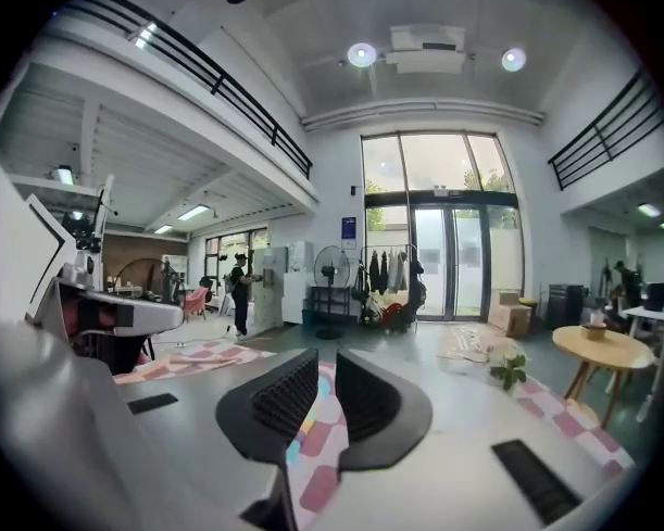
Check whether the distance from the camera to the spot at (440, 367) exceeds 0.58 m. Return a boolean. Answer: True
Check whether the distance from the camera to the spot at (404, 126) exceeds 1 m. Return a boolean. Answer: True
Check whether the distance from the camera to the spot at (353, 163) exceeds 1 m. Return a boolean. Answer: True
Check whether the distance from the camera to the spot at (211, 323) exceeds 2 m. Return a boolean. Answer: True
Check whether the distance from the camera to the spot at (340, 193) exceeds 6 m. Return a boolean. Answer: False
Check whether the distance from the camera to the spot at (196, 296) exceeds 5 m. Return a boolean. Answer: False
